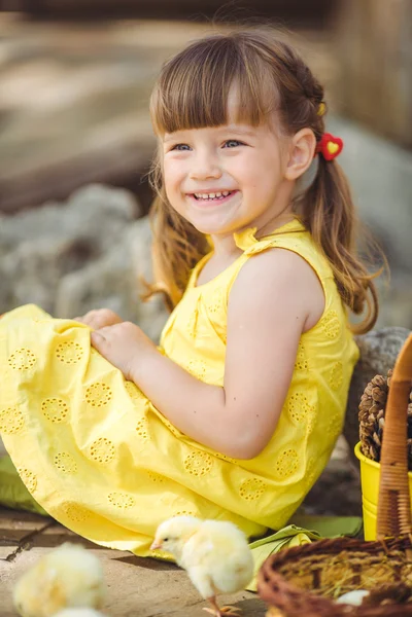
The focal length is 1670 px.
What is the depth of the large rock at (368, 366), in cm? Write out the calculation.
Endpoints: (407, 329), (351, 458)
Physical span ≈ 15.3 cm
Span in the image = √((407 − 351)² + (458 − 329)²) = 141 px
Depth = focal length × physical span / span in the image = 1670 × 15.3 / 141 = 181.2 cm
